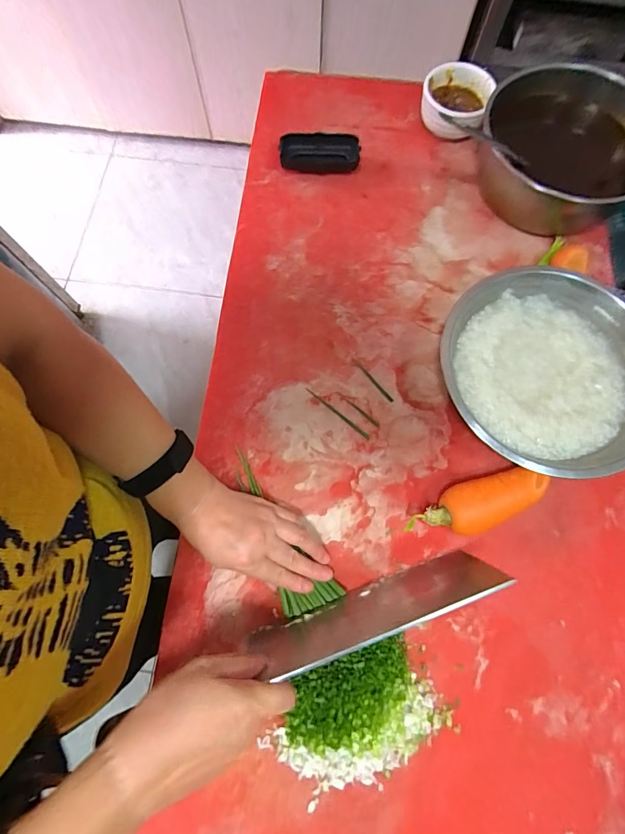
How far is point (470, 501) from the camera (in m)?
0.40
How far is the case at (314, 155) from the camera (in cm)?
55.8
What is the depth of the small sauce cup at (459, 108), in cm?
57.3
